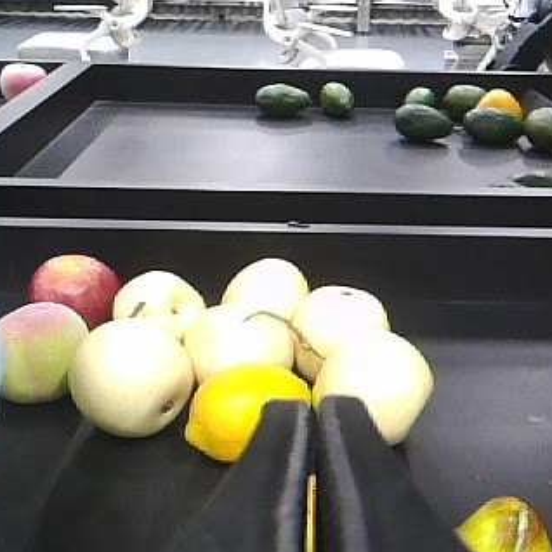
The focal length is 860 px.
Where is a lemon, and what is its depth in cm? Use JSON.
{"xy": [226, 408], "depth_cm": 56.3}
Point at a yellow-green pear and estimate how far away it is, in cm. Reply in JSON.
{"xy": [504, 533], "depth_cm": 41.0}
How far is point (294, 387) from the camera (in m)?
0.585
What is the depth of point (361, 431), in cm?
10.5
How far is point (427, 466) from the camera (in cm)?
58.6
